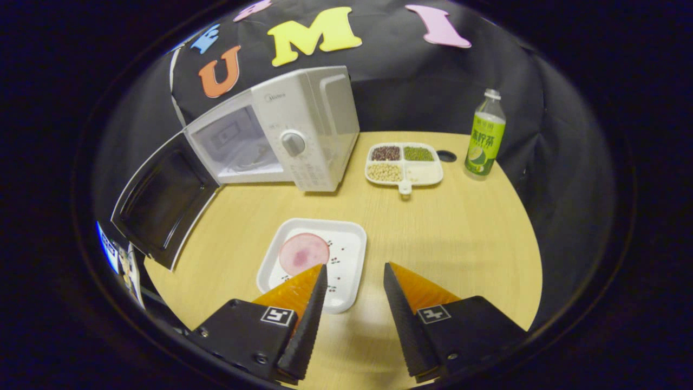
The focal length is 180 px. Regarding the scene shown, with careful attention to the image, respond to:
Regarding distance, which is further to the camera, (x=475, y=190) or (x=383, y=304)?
(x=475, y=190)

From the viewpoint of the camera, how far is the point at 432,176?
30.2 centimetres

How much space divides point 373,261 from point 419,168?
0.227 m

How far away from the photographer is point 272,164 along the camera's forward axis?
379mm

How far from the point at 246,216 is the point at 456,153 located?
0.532 m

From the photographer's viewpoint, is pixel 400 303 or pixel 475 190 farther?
pixel 475 190

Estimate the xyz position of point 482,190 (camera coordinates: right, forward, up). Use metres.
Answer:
(0.261, 0.265, 0.020)

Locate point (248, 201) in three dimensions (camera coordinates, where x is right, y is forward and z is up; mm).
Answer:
(-247, 377, -4)

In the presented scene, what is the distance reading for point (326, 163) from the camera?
28.1 centimetres

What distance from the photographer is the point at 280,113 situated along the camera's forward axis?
20.3 centimetres

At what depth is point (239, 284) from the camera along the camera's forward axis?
22.4cm

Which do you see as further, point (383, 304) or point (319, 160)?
point (319, 160)

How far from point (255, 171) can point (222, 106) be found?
0.674ft

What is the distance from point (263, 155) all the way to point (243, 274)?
0.349 m

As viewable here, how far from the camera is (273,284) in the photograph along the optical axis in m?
0.218

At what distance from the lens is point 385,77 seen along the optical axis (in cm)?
42.4

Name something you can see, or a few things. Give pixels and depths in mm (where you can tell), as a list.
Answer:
- food tray [319, 260]
- microwave door [162, 203]
- bench [461, 233]: 221 mm

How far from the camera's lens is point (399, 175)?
32.3 centimetres
